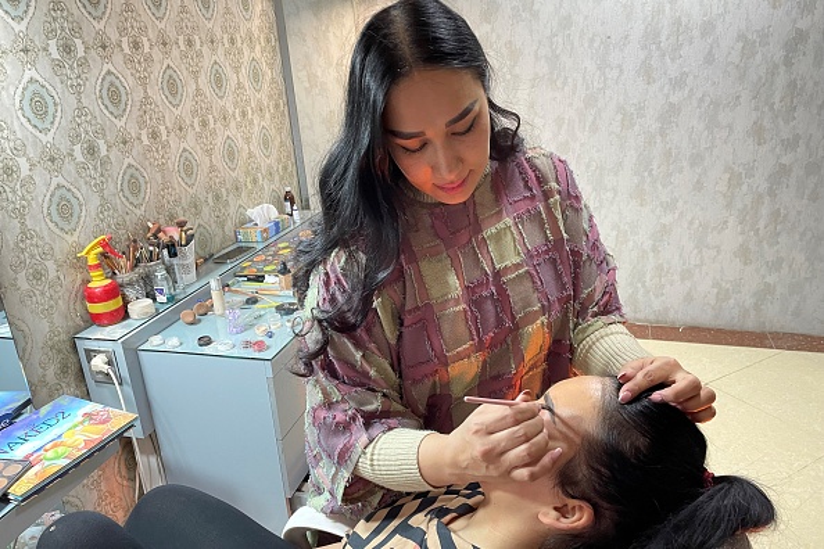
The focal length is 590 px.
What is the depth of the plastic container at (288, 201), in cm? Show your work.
Opposite edges: (287, 187), (291, 216)
Real size ≈ 13.5 cm
Size in pixels = √((291 − 287)² + (216 − 187)²) = 29 px
Depth = focal length × real size / size in pixels = 590 × 13.5 / 29 = 274.7 cm
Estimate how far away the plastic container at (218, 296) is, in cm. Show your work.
Opposite edges: (215, 277), (220, 315)
Real size ≈ 12.2 cm
Size in pixels = √((220 − 215)² + (315 − 277)²) = 38 px
Depth = focal length × real size / size in pixels = 590 × 12.2 / 38 = 189.4 cm
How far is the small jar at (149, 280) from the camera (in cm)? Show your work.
Opposite edges: (148, 262), (156, 300)
Real size ≈ 11.8 cm
Size in pixels = √((156 − 148)² + (300 − 262)²) = 39 px
Depth = focal length × real size / size in pixels = 590 × 11.8 / 39 = 178.5 cm
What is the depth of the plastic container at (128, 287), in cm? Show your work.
Opposite edges: (114, 277), (127, 311)
Real size ≈ 10.9 cm
Size in pixels = √((127 − 114)² + (311 − 277)²) = 36 px
Depth = focal length × real size / size in pixels = 590 × 10.9 / 36 = 178.6 cm
